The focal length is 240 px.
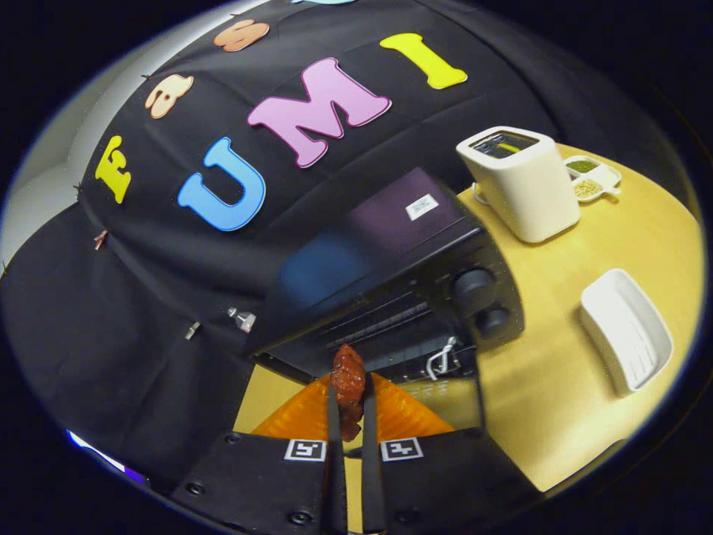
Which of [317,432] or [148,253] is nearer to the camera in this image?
[317,432]

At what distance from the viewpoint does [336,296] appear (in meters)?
0.225

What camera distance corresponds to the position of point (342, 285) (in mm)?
232

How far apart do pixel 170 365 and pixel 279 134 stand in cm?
112.9

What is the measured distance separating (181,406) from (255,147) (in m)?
1.215

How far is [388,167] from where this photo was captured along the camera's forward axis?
0.688 meters

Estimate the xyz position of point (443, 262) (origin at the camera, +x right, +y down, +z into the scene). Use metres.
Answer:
(0.064, -0.005, 0.173)

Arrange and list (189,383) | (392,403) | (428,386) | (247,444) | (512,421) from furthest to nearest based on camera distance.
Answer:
(189,383), (428,386), (512,421), (392,403), (247,444)

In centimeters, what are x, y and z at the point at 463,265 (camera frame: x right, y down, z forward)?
(8.2, -0.2, 17.3)

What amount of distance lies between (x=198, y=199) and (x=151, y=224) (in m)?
0.299

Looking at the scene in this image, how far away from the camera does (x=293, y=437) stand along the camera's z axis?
6.8cm

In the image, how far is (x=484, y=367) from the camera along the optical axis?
0.243 metres

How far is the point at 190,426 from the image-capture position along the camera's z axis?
2.109 ft

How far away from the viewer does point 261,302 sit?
3.064ft

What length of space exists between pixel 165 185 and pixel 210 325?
0.717 meters

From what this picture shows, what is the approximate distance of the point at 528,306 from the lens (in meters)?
0.259

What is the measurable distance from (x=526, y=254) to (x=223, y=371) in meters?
1.166

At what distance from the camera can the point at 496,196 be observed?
340mm

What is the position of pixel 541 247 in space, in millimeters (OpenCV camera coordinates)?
(288, -39, 299)

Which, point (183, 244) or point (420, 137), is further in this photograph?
point (183, 244)

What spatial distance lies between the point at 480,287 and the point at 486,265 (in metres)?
0.021

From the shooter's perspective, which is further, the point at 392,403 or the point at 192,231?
the point at 192,231

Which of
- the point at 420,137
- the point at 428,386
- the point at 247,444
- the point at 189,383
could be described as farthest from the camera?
the point at 189,383
